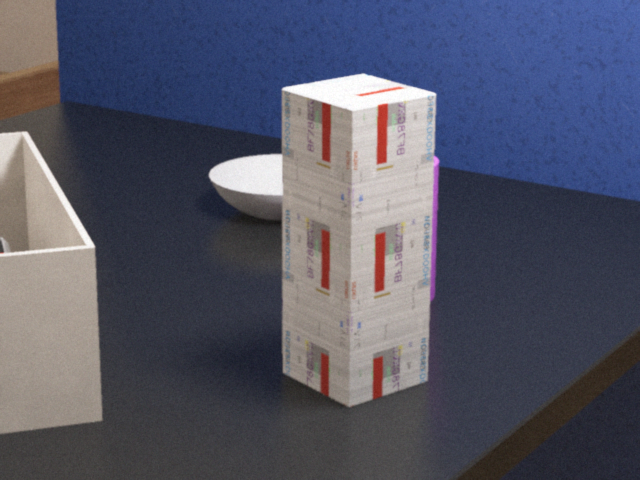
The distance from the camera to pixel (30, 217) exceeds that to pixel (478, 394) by 7.3 inches.
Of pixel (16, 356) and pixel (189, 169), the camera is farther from pixel (189, 169).
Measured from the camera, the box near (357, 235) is 39.8 inches away.
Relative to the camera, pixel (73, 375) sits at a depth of 39.7 inches.
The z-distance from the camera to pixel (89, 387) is 40.0 inches.
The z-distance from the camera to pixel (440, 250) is 53.3 inches.
